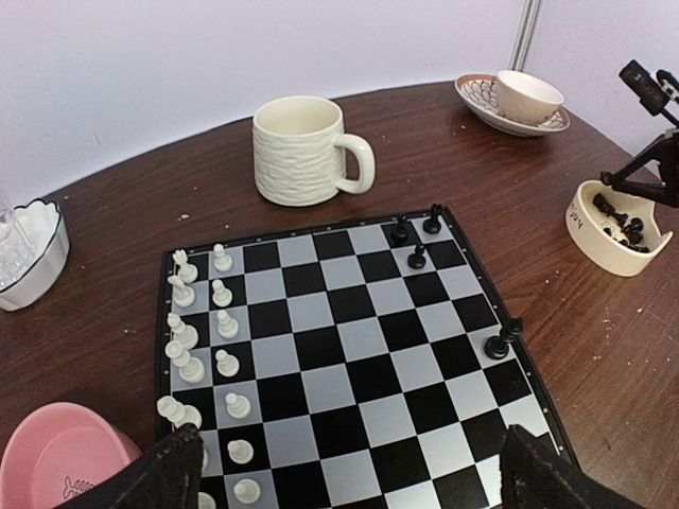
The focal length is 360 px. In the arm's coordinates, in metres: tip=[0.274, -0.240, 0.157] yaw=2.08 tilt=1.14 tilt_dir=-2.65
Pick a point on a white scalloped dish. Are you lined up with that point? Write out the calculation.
White scalloped dish: at (40, 220)
Going straight down, the gripper lands at: (344, 489)
Gap right in the picture: about -0.360 m
Gap up in the picture: about 0.218 m
Picture right, in the arm's axes = (cos(yaw), sin(yaw)) = (cos(2.08), sin(2.08)) = (-0.487, 0.873)
Picture up, in the arm's axes = (-sin(yaw), cos(yaw)) = (-0.873, -0.487)
Move = gap right * picture right + gap up * picture up = -0.360 * (-0.487, 0.873) + 0.218 * (-0.873, -0.487) = (-0.015, -0.420) m
New position = tip + move = (0.274, -0.240) + (-0.015, -0.420) = (0.259, -0.660) m
Distance to move = sqrt((-0.015)^2 + (-0.420)^2) = 0.420 m
Lined up (within 0.02 m)? 0.420 >= 0.02, so no
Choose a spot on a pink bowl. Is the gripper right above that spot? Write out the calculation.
Pink bowl: at (65, 450)
Going straight down, the gripper lands at: (344, 489)
Gap right in the picture: about -0.212 m
Gap up in the picture: about -0.006 m (measured in the arm's xy plane; from this camera angle, the point appears above the landing spot)
Picture right, in the arm's axes = (cos(yaw), sin(yaw)) = (cos(2.08), sin(2.08)) = (-0.487, 0.873)
Picture up, in the arm's axes = (-sin(yaw), cos(yaw)) = (-0.873, -0.487)
Move = gap right * picture right + gap up * picture up = -0.212 * (-0.487, 0.873) + (-0.006) * (-0.873, -0.487) = (0.108, -0.182) m
New position = tip + move = (0.274, -0.240) + (0.108, -0.182) = (0.382, -0.422) m
Distance to move = sqrt(0.108^2 + (-0.182)^2) = 0.212 m
Lined up (within 0.02 m)? 0.212 >= 0.02, so no
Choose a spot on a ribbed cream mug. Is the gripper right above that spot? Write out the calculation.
Ribbed cream mug: at (300, 140)
Going straight down, the gripper lands at: (344, 489)
Gap right in the picture: about -0.045 m
Gap up in the picture: about 0.264 m
Picture right, in the arm's axes = (cos(yaw), sin(yaw)) = (cos(2.08), sin(2.08)) = (-0.487, 0.873)
Picture up, in the arm's axes = (-sin(yaw), cos(yaw)) = (-0.873, -0.487)
Move = gap right * picture right + gap up * picture up = -0.045 * (-0.487, 0.873) + 0.264 * (-0.873, -0.487) = (-0.209, -0.168) m
New position = tip + move = (0.274, -0.240) + (-0.209, -0.168) = (0.065, -0.408) m
Distance to move = sqrt((-0.209)^2 + (-0.168)^2) = 0.268 m
Lined up (within 0.02 m)? 0.268 >= 0.02, so no
